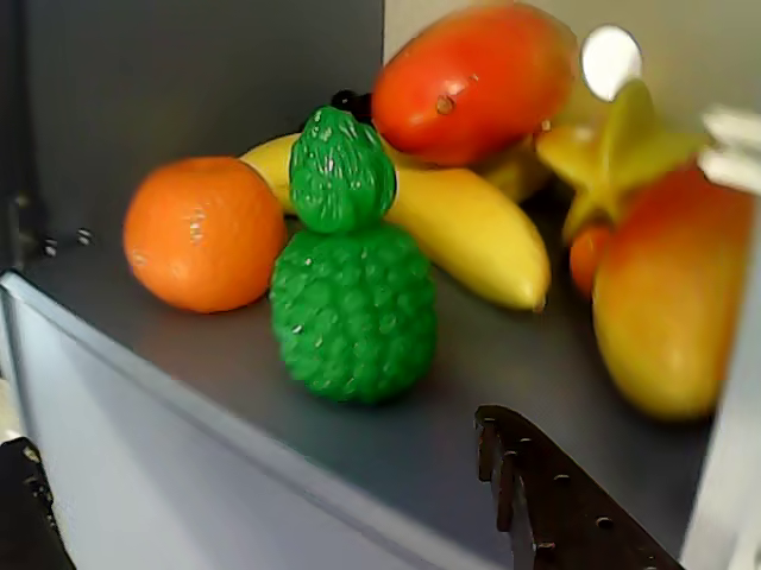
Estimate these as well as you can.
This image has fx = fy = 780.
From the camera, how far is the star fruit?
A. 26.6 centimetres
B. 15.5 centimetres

A

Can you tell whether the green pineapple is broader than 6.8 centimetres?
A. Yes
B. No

B

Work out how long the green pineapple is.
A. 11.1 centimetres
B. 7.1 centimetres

B

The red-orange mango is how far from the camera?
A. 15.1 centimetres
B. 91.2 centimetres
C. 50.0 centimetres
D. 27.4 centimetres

D

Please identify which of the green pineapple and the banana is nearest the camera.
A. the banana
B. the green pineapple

B

